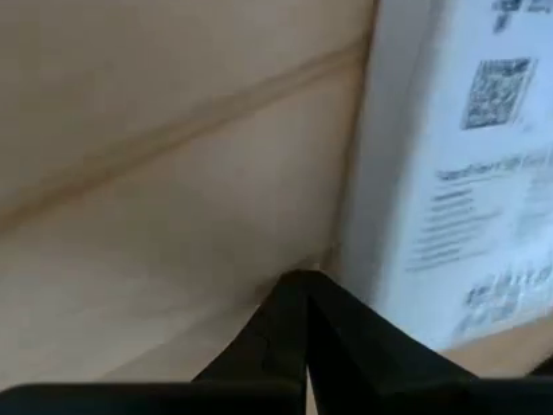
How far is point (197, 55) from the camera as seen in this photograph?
71 mm

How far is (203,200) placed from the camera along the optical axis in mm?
86

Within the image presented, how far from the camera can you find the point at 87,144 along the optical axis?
0.07m

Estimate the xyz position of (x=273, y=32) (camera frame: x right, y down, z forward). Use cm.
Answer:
(-0.1, -3.0, 7.5)

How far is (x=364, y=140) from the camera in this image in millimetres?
95

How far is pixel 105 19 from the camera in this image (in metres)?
0.06

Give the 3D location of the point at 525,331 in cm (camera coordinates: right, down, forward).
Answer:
(12.1, 6.0, 21.6)

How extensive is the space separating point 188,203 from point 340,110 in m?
0.04

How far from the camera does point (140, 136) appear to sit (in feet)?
0.24

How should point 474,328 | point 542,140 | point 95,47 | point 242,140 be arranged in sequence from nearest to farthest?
1. point 95,47
2. point 242,140
3. point 542,140
4. point 474,328

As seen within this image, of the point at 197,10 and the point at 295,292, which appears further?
the point at 295,292

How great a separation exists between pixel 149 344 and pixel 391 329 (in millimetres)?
56

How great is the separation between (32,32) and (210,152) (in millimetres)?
34

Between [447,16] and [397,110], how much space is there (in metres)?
0.02

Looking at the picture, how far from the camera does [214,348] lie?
110 mm

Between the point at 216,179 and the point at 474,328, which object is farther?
the point at 474,328

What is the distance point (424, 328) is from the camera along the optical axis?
119 millimetres

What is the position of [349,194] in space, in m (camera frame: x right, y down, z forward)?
(0.017, -0.003, 0.102)

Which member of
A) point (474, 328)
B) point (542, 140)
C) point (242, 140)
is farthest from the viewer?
point (474, 328)

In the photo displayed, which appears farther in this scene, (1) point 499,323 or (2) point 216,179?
(1) point 499,323

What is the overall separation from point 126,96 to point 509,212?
0.320 ft

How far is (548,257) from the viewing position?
0.431ft

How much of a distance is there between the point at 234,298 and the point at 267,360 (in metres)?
0.04
